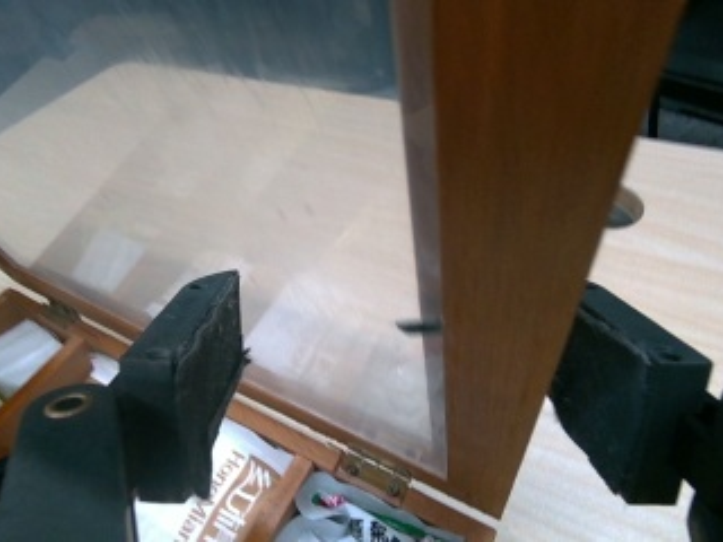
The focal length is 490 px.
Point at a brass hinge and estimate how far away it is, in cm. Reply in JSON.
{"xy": [364, 470], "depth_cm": 16.9}
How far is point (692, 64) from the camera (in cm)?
82.6
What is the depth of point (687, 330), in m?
0.250
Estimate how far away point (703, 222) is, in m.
0.299
